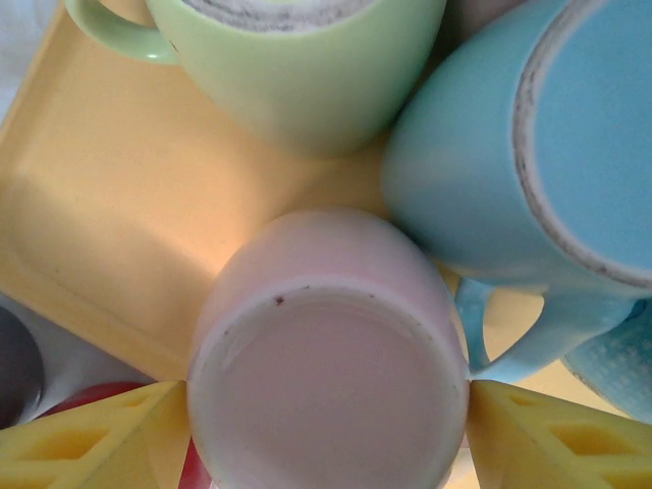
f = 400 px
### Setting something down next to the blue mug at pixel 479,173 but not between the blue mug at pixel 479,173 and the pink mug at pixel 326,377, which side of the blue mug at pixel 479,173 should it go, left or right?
right

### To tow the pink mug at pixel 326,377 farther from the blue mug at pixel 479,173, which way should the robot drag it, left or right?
left

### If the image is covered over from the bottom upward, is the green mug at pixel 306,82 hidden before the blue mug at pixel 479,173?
no

